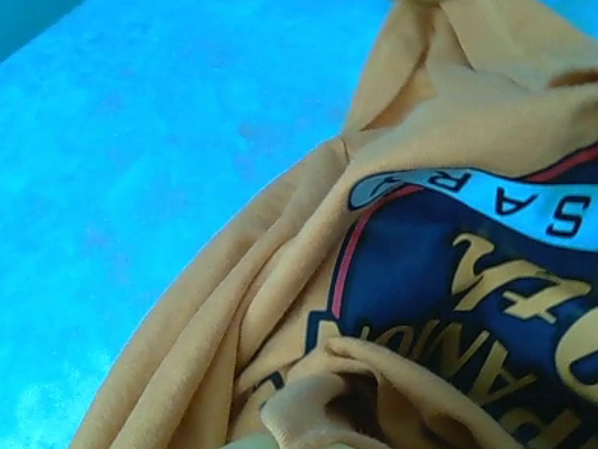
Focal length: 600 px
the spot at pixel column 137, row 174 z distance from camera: 15.1 inches.
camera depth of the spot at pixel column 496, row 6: 10.6 inches.
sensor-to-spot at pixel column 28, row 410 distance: 11.8 inches.
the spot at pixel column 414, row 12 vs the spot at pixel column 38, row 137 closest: The spot at pixel column 414, row 12.
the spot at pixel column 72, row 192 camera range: 15.4 inches.
